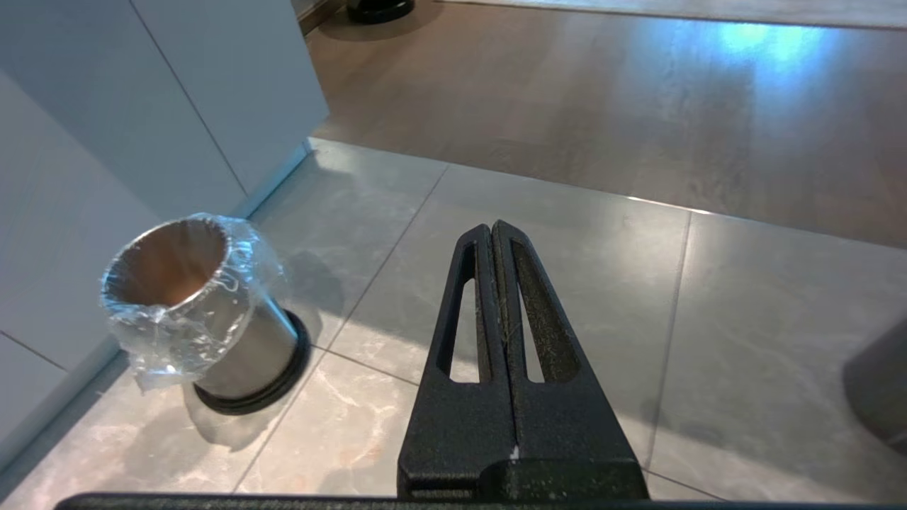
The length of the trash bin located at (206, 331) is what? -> 345 millimetres.
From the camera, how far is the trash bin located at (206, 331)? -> 620 millimetres.
